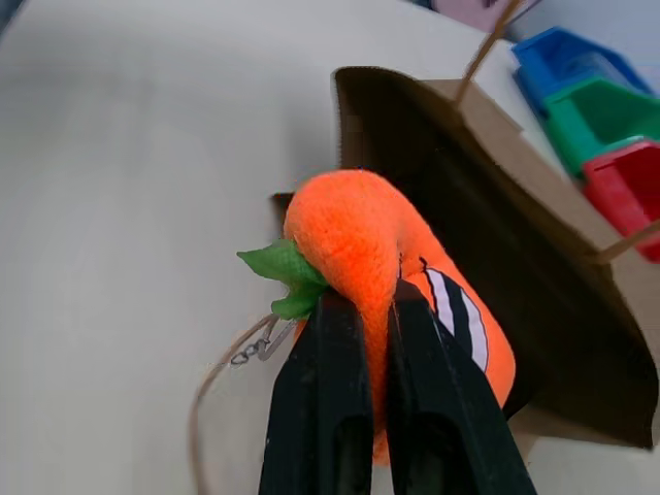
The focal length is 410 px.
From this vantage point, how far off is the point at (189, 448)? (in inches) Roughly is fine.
approx. 7 inches
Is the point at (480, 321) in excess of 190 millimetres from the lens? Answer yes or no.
no
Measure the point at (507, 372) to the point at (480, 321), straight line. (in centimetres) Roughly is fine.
approx. 3 centimetres
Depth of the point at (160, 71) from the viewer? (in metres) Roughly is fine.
approx. 0.30 metres
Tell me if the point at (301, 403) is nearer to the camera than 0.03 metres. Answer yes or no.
no
